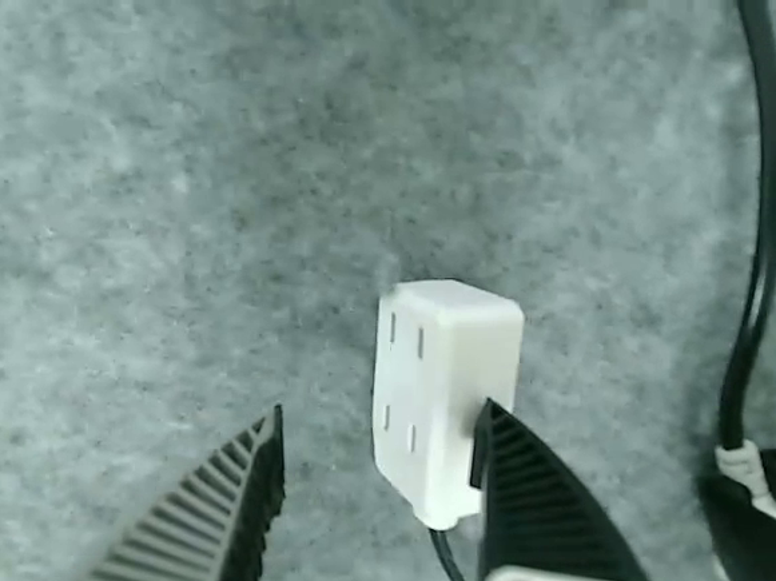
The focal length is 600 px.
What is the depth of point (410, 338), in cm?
13.2
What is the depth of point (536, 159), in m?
0.140
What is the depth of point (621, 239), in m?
0.146
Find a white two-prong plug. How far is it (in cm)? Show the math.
Pixel: (448, 350)
Opposite edges: (432, 527), (454, 281)
Size in the image = √((454 - 432)² + (527 - 281)²) = 247 px
Physical size ≈ 5.5 cm
Depth = focal length × physical size / size in the image = 600 × 5.5 / 247 = 13.4 cm
